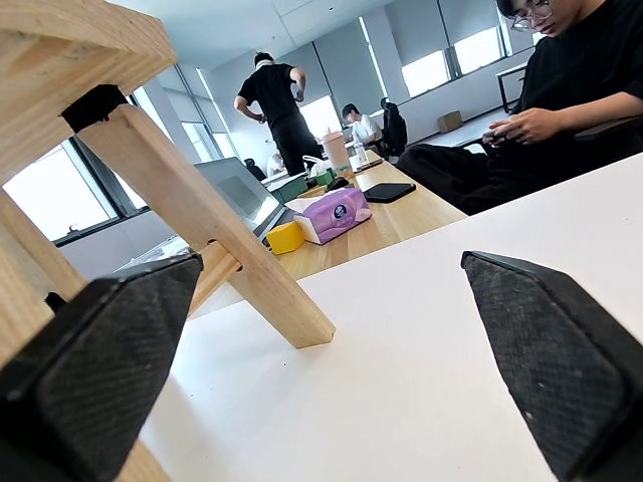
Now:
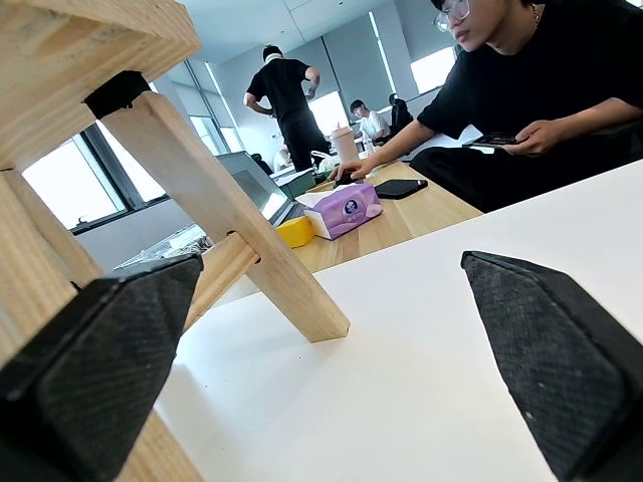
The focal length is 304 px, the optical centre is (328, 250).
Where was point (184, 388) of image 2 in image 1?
[171, 398]
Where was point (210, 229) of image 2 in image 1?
[190, 238]
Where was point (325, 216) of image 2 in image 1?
[314, 221]
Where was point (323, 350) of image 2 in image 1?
[308, 356]
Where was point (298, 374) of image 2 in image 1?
[283, 380]
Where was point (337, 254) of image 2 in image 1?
[326, 259]
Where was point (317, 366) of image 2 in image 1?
[302, 372]
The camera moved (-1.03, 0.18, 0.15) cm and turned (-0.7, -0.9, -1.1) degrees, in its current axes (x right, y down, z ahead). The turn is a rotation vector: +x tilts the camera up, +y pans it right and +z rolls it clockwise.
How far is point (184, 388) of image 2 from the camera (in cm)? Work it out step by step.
In image 1: (171, 398)
Lens distortion: small
Without the rotation = (171, 398) rotated by (0.7, 0.9, 1.1) degrees = (175, 389)
Shift in x = 175 - 184 = -9 px, too small to triangulate
Depth by eye: about 28.7 cm
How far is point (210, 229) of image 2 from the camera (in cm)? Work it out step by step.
In image 1: (190, 238)
Lens distortion: small
Without the rotation = (190, 238) rotated by (0.7, 0.9, 1.1) degrees = (196, 232)
Shift in x = 196 - 210 = -14 px
Pixels from centre = 196 - 328 = -132 px
Depth = (focal length * move right - pixels from centre * move ahead) / shift = (304 * (-1.03) - (-132) * 0.15) / (-14) = (-313.12 - (-19.8)) / (-14) = -293.32 / (-14) = 21.0 cm
